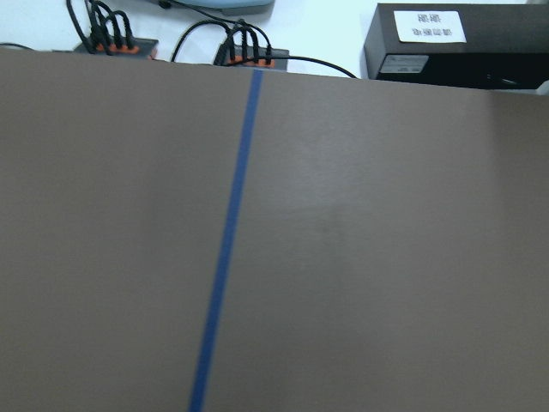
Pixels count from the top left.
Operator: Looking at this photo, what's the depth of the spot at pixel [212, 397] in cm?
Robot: 28.9 cm
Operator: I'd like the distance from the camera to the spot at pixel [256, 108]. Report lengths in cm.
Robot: 38.5 cm
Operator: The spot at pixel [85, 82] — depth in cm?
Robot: 39.1 cm
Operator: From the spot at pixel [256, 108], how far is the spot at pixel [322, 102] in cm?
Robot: 6.5 cm
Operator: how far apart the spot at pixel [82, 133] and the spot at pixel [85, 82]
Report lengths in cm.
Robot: 5.9 cm
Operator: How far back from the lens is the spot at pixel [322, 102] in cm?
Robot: 39.0 cm
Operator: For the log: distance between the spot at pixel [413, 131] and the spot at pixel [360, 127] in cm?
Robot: 5.1 cm
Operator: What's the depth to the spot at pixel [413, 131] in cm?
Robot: 38.0 cm
